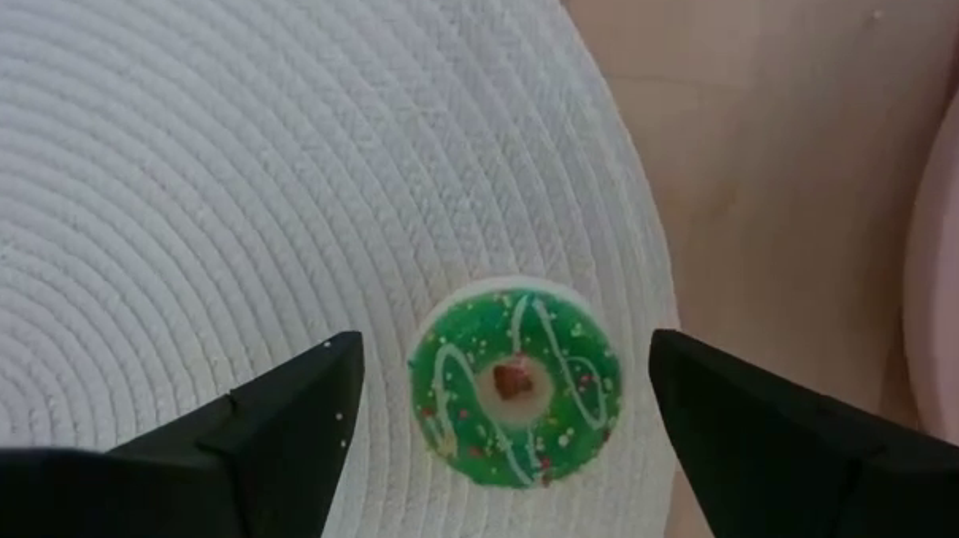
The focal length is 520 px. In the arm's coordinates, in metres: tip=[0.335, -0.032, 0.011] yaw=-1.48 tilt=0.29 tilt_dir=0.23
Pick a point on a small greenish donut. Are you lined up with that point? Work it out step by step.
Small greenish donut: pixel (515, 362)
Where the gripper would land: (511, 357)
Offset right in the picture: about 0.001 m
Offset up in the picture: about 0.000 m
Picture right, in the arm's axes = (cos(yaw), sin(yaw)) = (cos(-1.48), sin(-1.48)) = (0.091, -0.996)
Picture up, in the arm's axes = (-sin(yaw), cos(yaw)) = (0.996, 0.091)
Move = offset right * picture right + offset up * picture up = 0.001 * (0.091, -0.996) + 0.000 * (0.996, 0.091) = (0.000, -0.001) m
New position = tip + move = (0.335, -0.032) + (0.000, -0.001) = (0.335, -0.033) m
Length of the move = sqrt(0.000^2 + (-0.001)^2) = 0.001 m
Lined up (within 0.02 m)? 0.001 < 0.02, so yes
